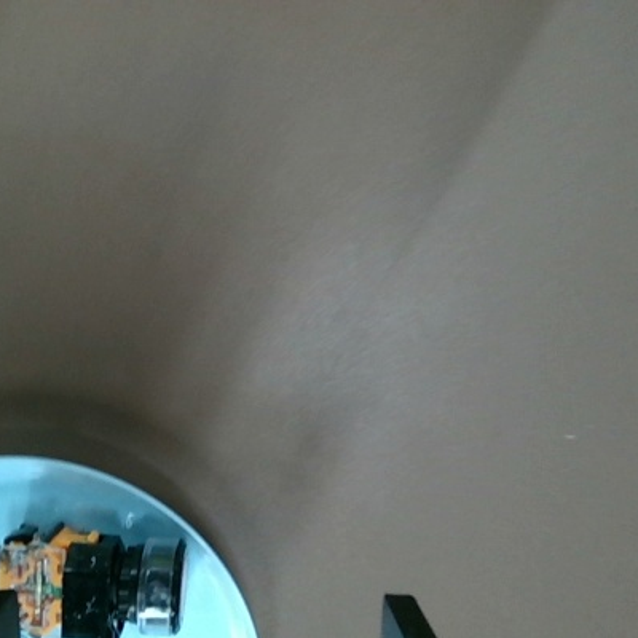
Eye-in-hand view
Q1. In this wrist camera shot, should the switch at 83,587 be moved to the right or to the left to line up with the gripper?
[A] right
[B] left
A1. A

Q2. Would the fingertips undershoot the switch at 83,587 if the gripper advanced 3 cm?
[A] No
[B] Yes
A2. B

